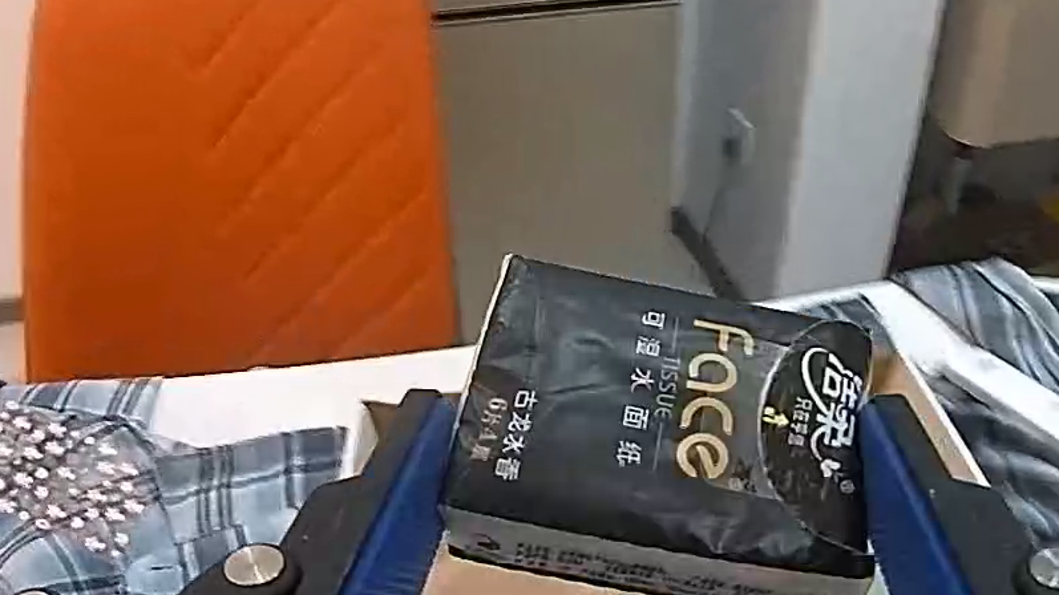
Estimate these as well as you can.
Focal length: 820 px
Looking at the picture, what's the actual width of the black tissue pack seen at [647, 438] in meters? Just the number.
0.057

